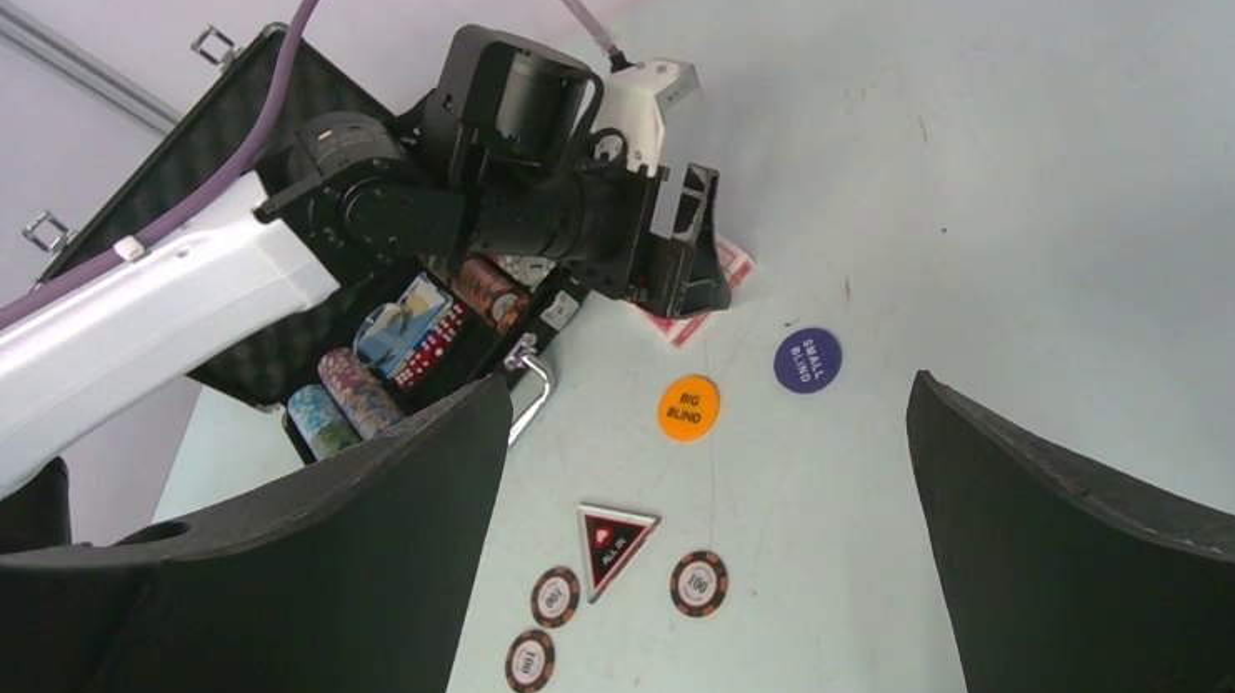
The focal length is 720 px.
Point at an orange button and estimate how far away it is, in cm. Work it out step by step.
Location: (689, 405)
Endpoints: (689, 377), (689, 440)
Apparent size = 440 - 377 = 63 px
Physical size: about 4.7 cm
Distance = focal length * physical size / apparent size = 720 * 4.7 / 63 = 53.7 cm
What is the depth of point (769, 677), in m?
0.41
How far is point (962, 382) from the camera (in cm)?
43.9
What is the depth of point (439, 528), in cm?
11.0
